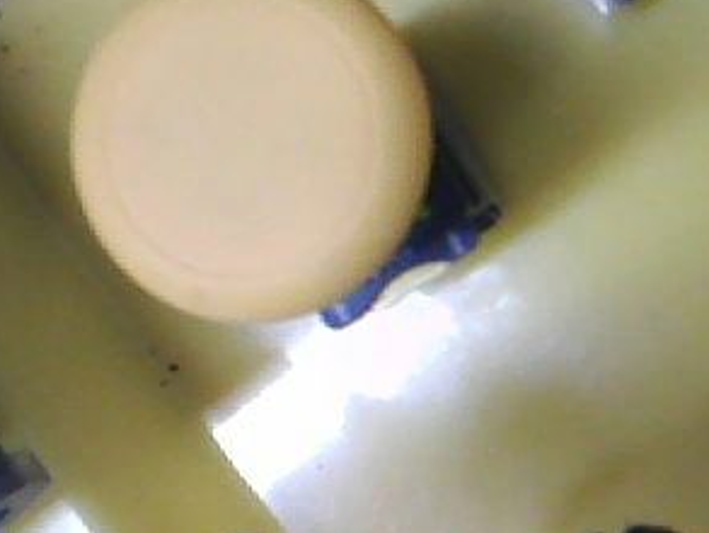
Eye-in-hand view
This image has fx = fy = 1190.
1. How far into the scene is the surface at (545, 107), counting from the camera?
Maybe 19.5 cm.
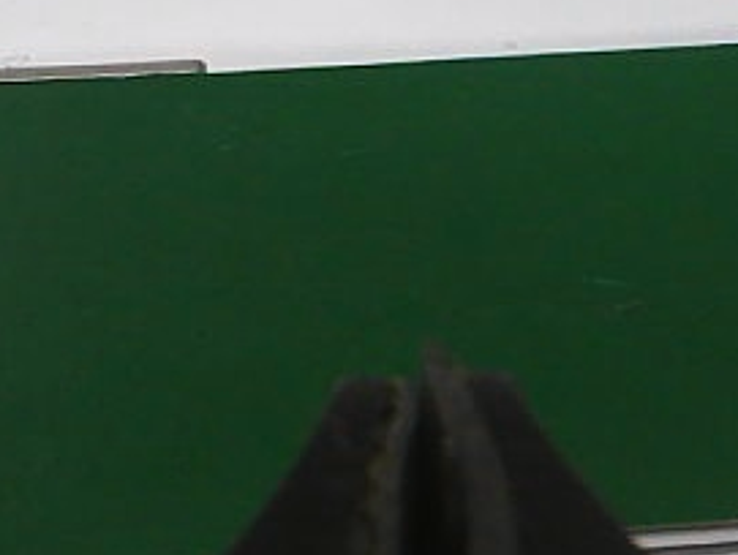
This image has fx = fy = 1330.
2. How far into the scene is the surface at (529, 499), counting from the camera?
Maybe 9.7 cm.
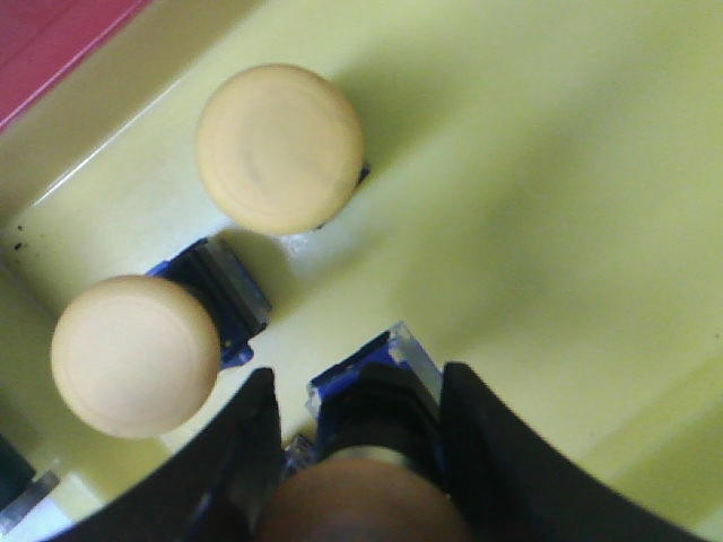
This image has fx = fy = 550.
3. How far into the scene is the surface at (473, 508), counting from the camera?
Maybe 9.1 cm.
